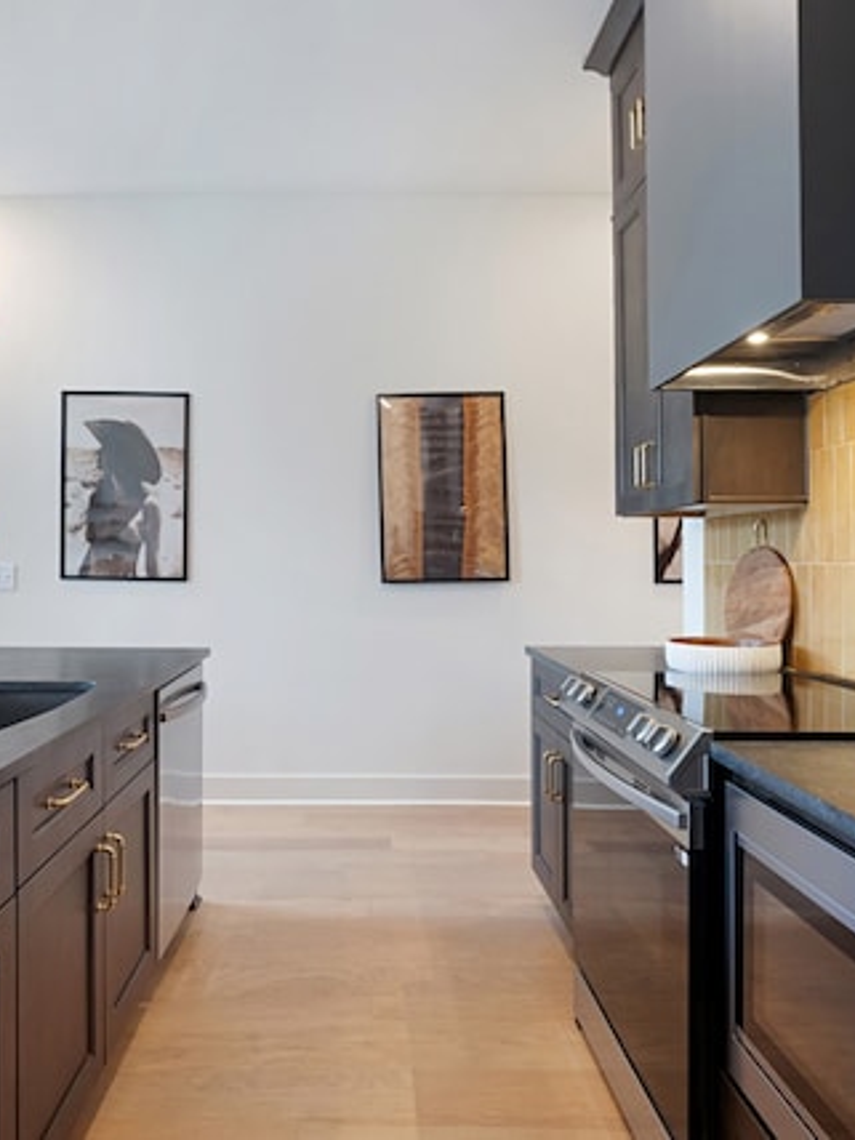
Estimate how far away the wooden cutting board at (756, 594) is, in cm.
240.0
